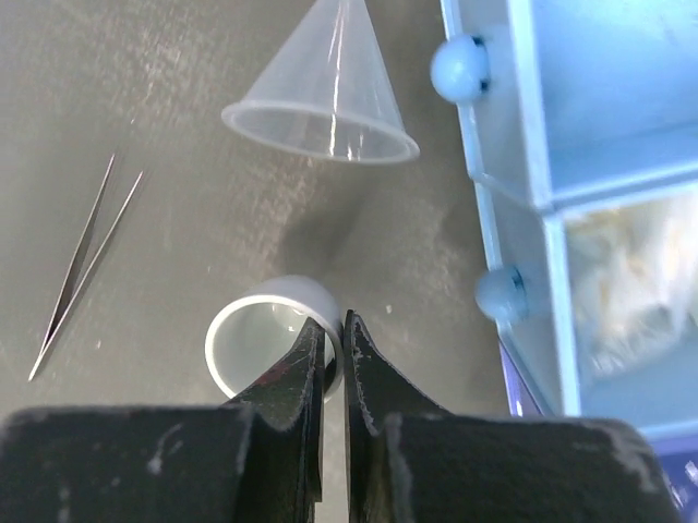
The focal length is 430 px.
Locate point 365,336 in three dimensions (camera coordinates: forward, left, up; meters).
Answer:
(0.120, -0.005, -0.020)

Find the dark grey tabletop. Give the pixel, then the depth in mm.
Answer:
(164, 65), 165 mm

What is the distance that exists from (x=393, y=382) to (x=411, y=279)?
104 mm

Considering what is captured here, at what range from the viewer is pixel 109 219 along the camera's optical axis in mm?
186

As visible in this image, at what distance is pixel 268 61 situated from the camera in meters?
0.162

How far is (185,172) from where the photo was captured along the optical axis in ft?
0.584

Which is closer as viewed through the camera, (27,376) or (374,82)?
(374,82)

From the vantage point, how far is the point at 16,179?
0.598 feet

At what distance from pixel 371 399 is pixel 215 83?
14.1cm

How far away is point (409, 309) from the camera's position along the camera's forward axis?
193mm

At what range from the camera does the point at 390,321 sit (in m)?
0.196

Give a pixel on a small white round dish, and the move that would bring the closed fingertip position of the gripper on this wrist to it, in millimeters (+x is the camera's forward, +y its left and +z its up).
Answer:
(245, 338), offset (2, 33, -6)

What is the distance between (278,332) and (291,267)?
0.037m

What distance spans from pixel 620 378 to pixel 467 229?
0.077 meters

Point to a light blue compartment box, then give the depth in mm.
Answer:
[578,142], 163 mm

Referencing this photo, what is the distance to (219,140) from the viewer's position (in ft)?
0.568

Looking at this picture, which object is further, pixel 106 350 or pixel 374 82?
pixel 106 350

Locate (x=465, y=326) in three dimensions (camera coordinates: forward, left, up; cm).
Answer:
(19.5, -5.3, -2.8)

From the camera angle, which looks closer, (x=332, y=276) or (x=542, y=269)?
(x=542, y=269)

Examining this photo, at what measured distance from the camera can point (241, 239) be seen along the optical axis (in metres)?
0.186

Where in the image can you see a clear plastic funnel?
(322,93)
